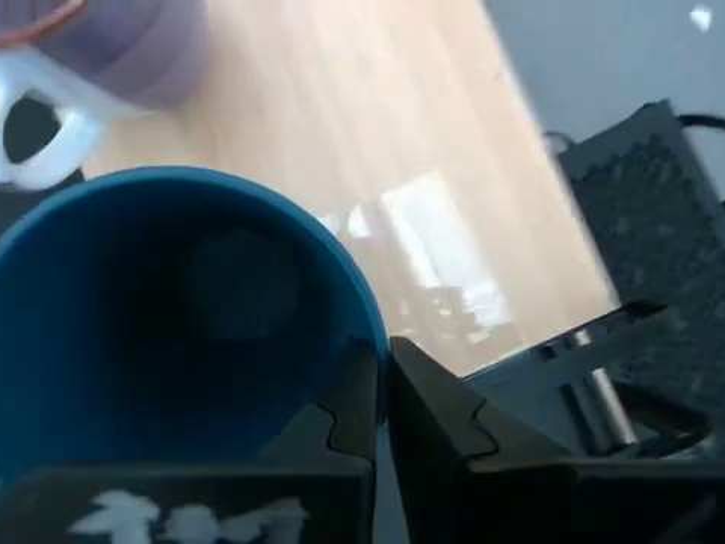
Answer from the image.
### distance camera the point at (185, 73)
Measure in meters.
Approx. 0.192 m

### Is the point at (450, 324) more in the foreground than the point at (571, 171)?
Yes

### I'd like to know the distance between the point at (571, 171) and the point at (710, 203). Measure in meters.
Approx. 0.189 m

### Need depth of the point at (200, 378) from the camera. Measure in meters.
Approx. 0.160 m

### Depth of the point at (585, 24) from the viewer? Measure in meters.
Approx. 1.224 m

### Estimate depth: the point at (92, 225). Measure in meters.
Approx. 0.107 m

